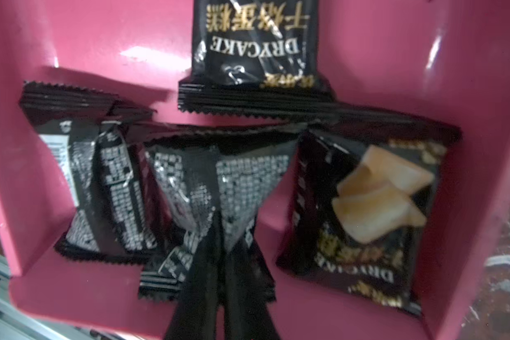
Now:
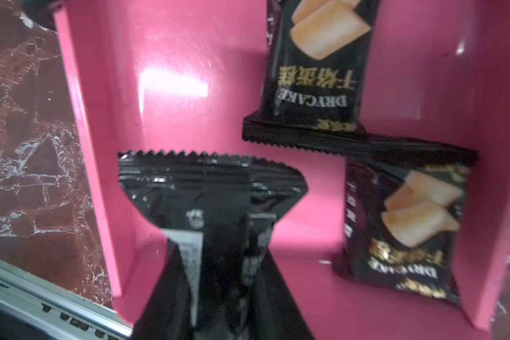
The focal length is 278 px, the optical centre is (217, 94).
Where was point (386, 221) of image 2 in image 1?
[337, 209]
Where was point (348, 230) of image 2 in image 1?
[297, 218]
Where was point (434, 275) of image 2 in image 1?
[390, 280]
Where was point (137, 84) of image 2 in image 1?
[45, 20]
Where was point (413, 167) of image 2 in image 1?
[374, 141]
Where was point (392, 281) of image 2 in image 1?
[341, 282]
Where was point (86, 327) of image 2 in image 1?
hidden
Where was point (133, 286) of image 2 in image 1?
[36, 267]
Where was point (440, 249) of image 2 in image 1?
[401, 248]
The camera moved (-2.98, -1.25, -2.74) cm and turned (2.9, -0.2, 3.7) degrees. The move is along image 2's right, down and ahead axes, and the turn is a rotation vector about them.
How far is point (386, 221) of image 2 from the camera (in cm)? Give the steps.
Match in image 1: (337, 209)
Lens distortion: small, but non-square pixels can throw off triangulation
Depth ≈ 12.1 cm
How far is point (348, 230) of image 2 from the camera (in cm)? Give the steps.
Match in image 1: (297, 218)
Lens distortion: small, but non-square pixels can throw off triangulation
Depth ≈ 14.1 cm
